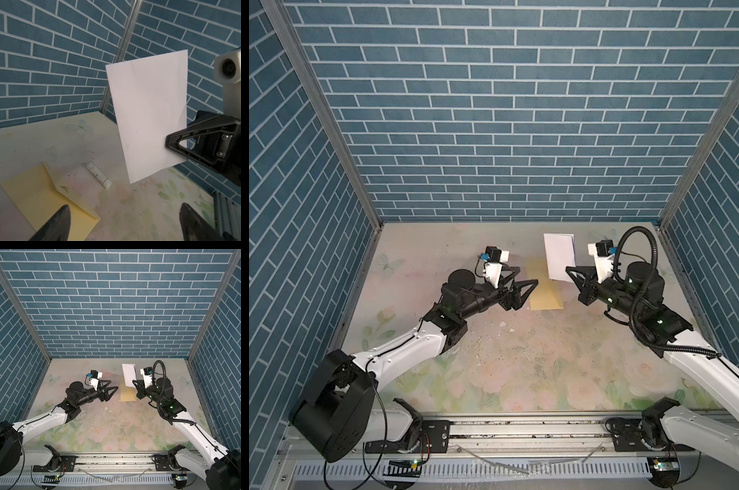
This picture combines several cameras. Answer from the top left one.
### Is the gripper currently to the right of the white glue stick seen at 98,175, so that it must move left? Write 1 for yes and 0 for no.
1

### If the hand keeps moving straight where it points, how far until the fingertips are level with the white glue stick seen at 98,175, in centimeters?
That'd be 25.5 centimeters.

